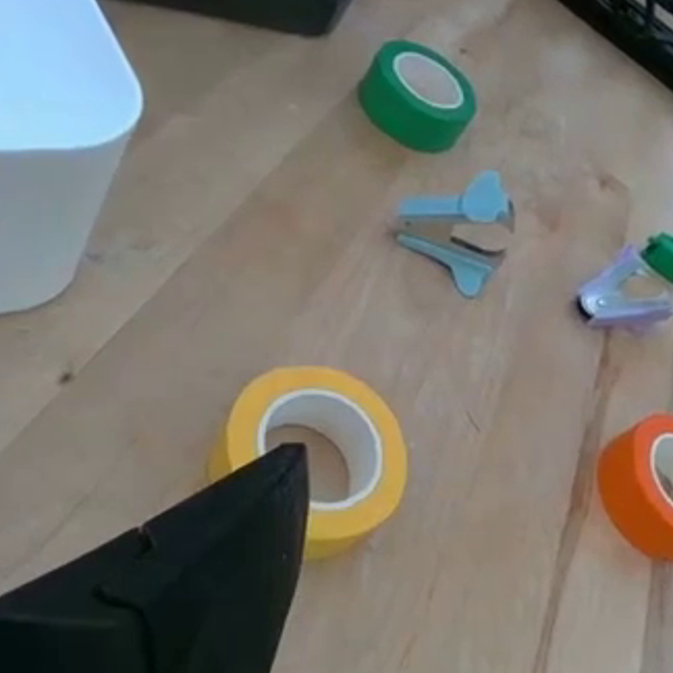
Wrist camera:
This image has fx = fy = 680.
### I'm about to grab the green tape at (416, 92). How wide is it? (in centimetres)
5.8 centimetres.

### How far is the yellow tape at (304, 395) from the green tape at (416, 92)? (in centimetres)
20.5 centimetres.

### What distance is the green tape at (416, 92) from the camera at? (in centimetres)
35.8 centimetres.

### distance camera the yellow tape at (304, 395)
(in centimetres)
22.5 centimetres.

